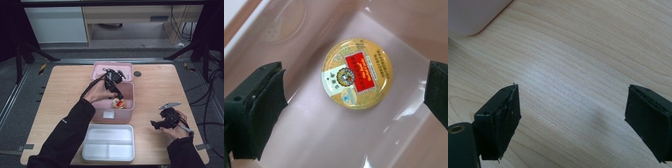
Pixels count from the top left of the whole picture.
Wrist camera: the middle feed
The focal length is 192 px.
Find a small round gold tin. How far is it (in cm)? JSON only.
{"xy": [356, 73], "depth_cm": 18.5}
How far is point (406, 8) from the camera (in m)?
0.16
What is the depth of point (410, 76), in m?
0.21
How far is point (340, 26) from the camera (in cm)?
21.6
